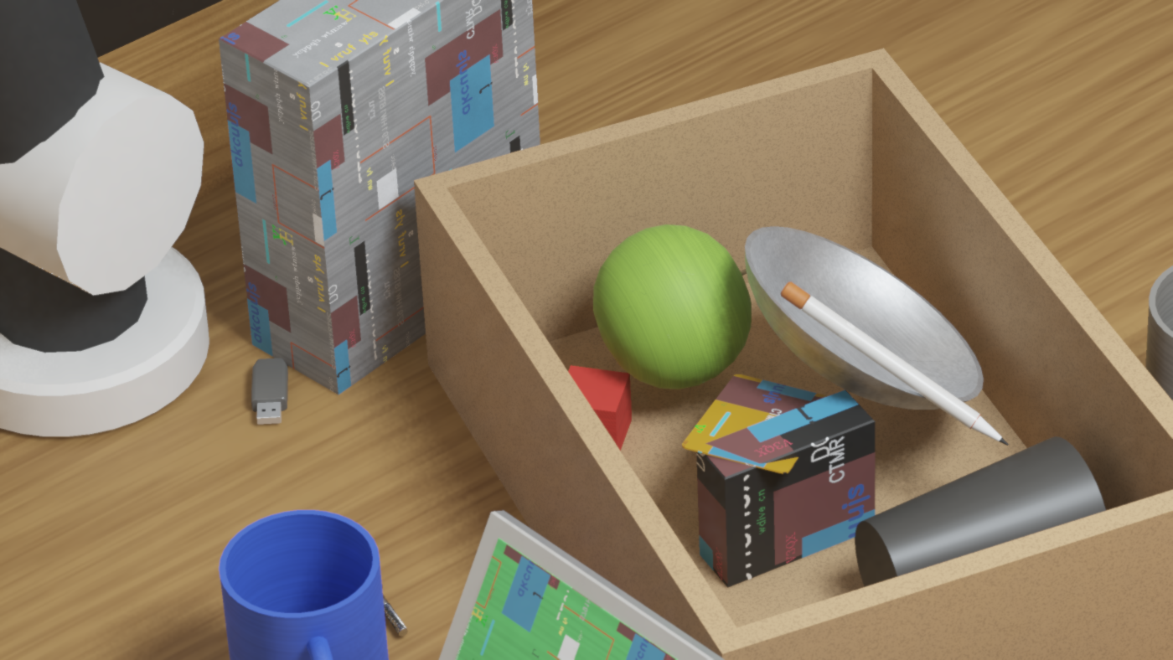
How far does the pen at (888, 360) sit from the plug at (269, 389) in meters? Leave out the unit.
0.34
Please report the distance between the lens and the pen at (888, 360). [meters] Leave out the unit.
2.20
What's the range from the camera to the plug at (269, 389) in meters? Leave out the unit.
2.34
